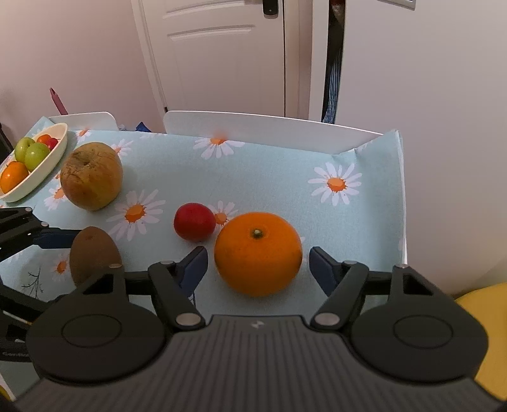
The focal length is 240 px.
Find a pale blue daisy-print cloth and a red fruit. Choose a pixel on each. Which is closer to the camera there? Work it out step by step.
Pale blue daisy-print cloth: at (344, 203), depth ≈ 20.3 cm
Red fruit: at (194, 221), depth ≈ 17.5 cm
Depths: 17.5 < 20.3
Answer: red fruit
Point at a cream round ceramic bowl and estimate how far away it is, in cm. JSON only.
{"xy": [57, 131], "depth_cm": 32.7}
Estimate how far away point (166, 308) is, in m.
0.060
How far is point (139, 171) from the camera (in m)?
0.254
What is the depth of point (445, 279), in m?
0.501
